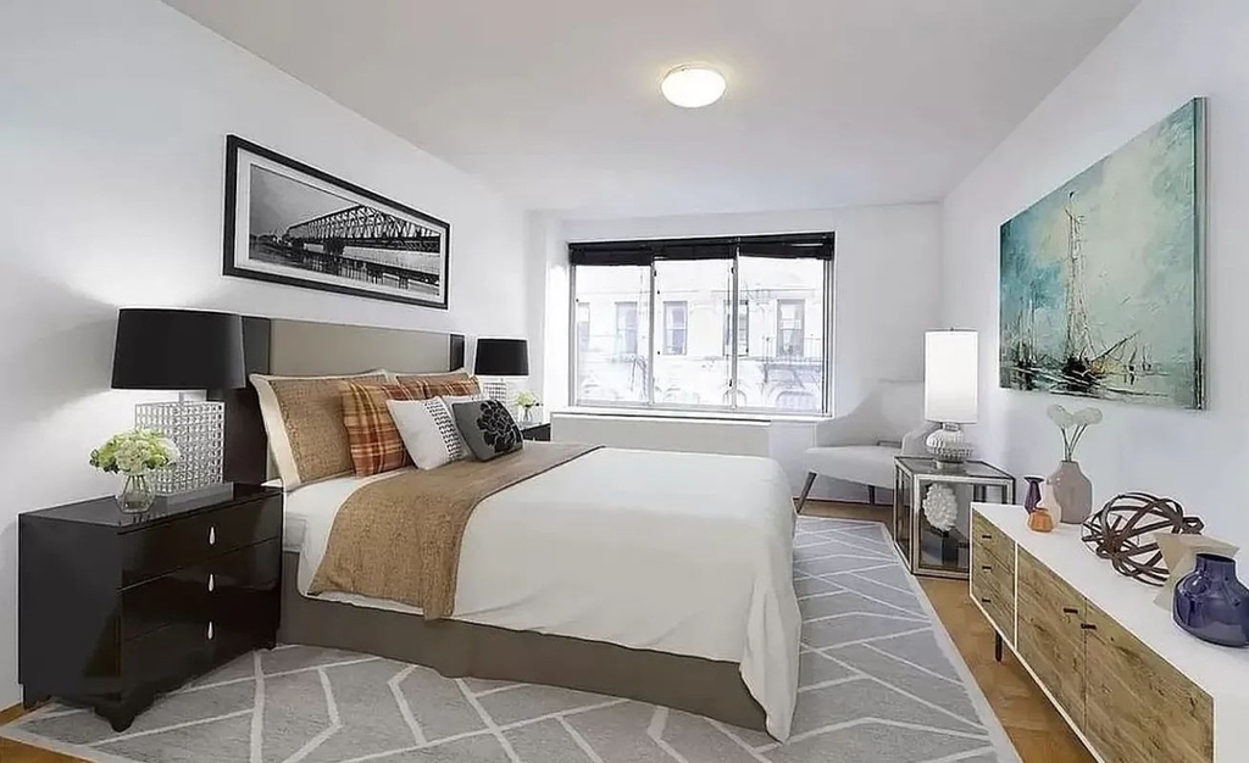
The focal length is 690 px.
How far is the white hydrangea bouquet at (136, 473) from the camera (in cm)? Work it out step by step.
Opposite edges: (103, 442), (149, 509)
Physical size ≈ 26.1 cm
Size in pixels = √((149 - 103)² + (509 - 442)²) = 81 px
Distance = focal length · physical size / size in pixels = 690 · 26.1 / 81 = 222.3 cm
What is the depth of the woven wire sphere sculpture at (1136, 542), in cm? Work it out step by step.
Opposite edges: (1083, 521), (1165, 581)
Physical size ≈ 29.6 cm
Size in pixels = √((1165 - 1083)² + (581 - 521)²) = 102 px
Distance = focal length · physical size / size in pixels = 690 · 29.6 / 102 = 200.2 cm
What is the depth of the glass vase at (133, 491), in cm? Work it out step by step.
Opposite edges: (135, 473), (135, 514)
Physical size ≈ 13.1 cm
Size in pixels = 514 - 473 = 41 px
Distance = focal length · physical size / size in pixels = 690 · 13.1 / 41 = 220.5 cm
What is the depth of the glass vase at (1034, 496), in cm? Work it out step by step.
Opposite edges: (1032, 475), (1031, 513)
Physical size ≈ 14.3 cm
Size in pixels = √((1032 - 1031)² + (513 - 475)²) = 38 px
Distance = focal length · physical size / size in pixels = 690 · 14.3 / 38 = 259.7 cm
